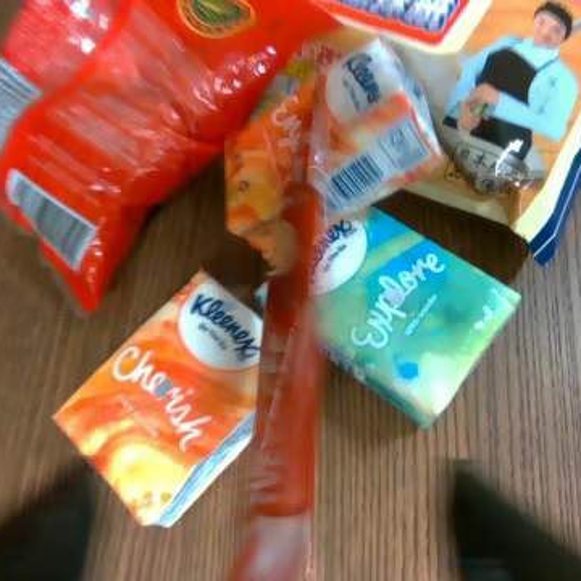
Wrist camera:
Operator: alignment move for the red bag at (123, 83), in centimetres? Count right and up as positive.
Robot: [-5.7, 6.0]
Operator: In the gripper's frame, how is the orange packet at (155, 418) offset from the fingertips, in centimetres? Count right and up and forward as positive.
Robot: [-3.8, -4.0, 6.8]
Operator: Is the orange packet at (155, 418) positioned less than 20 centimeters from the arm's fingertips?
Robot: Yes
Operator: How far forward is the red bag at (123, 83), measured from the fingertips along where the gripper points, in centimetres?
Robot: 14.1
